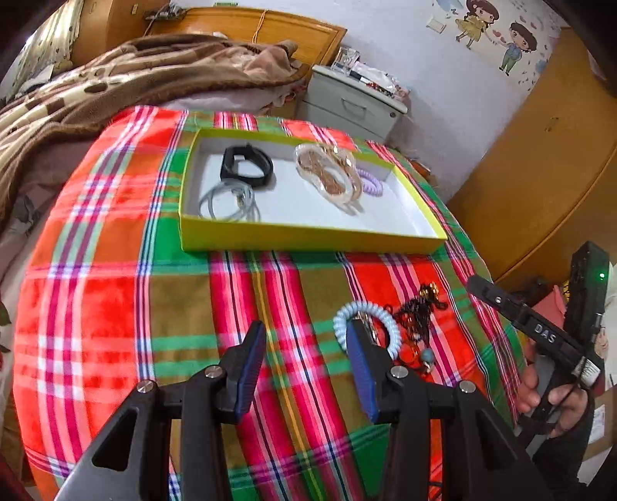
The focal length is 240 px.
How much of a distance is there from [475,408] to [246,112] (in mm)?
725

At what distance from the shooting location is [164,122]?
238mm

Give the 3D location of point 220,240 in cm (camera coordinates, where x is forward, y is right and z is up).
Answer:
(15.8, -5.9, 1.7)

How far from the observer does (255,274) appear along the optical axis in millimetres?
166

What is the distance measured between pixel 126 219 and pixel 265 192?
0.13 metres

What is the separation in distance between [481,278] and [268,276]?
0.616 ft

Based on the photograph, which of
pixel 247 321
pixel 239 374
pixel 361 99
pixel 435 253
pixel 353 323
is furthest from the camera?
pixel 361 99

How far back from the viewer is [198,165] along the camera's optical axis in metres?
0.21

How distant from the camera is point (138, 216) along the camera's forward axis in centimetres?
15.7

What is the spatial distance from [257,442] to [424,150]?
4.918ft

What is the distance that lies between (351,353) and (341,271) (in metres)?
0.10

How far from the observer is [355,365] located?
97mm

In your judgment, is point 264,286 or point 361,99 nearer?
point 264,286

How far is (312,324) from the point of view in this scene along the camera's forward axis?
0.16 meters

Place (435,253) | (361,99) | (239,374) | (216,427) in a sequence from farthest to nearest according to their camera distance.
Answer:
(361,99)
(435,253)
(239,374)
(216,427)

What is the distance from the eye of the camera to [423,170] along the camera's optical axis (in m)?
1.09

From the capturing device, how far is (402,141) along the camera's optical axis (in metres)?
1.02

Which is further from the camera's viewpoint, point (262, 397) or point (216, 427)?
point (262, 397)

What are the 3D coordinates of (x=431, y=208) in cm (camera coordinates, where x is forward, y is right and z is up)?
(34.8, 21.1, 9.4)

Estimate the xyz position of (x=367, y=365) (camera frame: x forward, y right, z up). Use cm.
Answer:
(8.4, 2.4, -3.9)

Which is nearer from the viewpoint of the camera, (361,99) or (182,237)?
(182,237)

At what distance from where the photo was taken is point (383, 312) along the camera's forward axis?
178 mm

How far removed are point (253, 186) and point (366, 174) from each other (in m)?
0.18
